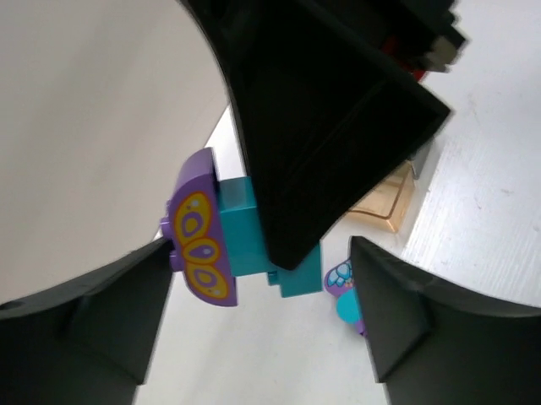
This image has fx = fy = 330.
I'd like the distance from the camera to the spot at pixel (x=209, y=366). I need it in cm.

The camera is 49.7 cm from the spot at pixel (x=209, y=366).

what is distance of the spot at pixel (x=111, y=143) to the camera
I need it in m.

I'd say 0.556 m.

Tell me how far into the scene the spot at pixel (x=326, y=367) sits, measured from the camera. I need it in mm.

416 mm from the camera.

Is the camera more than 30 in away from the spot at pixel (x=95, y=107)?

No.

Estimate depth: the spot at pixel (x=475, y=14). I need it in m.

It's about 0.511 m away.

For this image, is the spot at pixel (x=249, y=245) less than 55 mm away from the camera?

No.

